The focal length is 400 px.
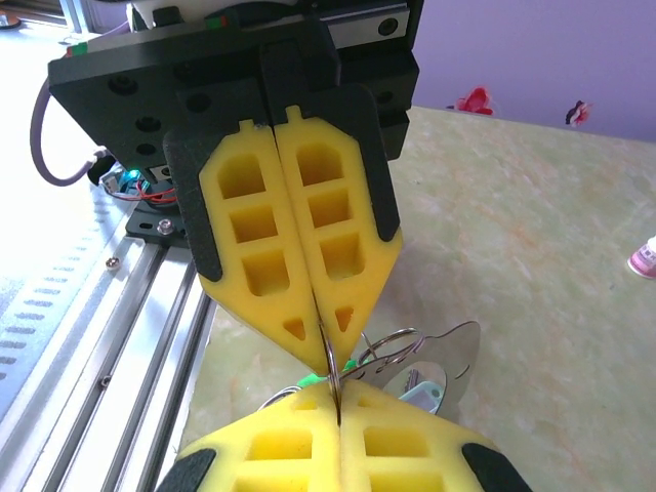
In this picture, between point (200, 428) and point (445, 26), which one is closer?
point (200, 428)

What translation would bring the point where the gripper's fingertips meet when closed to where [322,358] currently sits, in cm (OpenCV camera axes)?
(-0.4, -1.0, 0.3)

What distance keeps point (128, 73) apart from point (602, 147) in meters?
0.658

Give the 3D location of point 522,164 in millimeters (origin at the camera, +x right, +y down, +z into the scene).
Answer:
(245, -105, 509)

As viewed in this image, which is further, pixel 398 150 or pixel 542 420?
pixel 542 420

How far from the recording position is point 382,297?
333 mm

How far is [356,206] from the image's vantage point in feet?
0.319

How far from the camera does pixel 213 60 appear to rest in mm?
99

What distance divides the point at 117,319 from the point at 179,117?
0.224m

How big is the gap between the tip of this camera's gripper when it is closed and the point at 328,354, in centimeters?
1.2

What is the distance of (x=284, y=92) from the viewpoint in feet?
0.321

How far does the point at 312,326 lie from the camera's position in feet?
0.314

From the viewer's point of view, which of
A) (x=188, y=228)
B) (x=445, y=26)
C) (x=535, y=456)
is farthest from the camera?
(x=445, y=26)

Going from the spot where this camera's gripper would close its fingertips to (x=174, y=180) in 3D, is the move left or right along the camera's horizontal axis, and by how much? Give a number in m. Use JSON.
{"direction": "left", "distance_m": 0.039}

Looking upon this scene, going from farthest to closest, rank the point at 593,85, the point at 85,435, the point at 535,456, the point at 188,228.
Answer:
the point at 593,85, the point at 535,456, the point at 85,435, the point at 188,228

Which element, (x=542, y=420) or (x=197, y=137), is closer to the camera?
(x=197, y=137)

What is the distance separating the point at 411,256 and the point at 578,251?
0.603ft

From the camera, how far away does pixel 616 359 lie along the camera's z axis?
321mm

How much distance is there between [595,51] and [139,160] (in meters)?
0.709

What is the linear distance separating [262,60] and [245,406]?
220 millimetres

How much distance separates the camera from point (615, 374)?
0.311 meters

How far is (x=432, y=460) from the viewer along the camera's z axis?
0.060 m

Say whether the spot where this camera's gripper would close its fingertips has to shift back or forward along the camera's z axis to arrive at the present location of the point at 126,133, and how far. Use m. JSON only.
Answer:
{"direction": "forward", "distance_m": 0.021}

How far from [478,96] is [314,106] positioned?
2.129 feet

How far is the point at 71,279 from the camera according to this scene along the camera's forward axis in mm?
302

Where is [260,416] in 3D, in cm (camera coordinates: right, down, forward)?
(-1.3, 3.2, 7.5)

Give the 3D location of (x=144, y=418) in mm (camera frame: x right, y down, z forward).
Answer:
(-116, 107, 245)
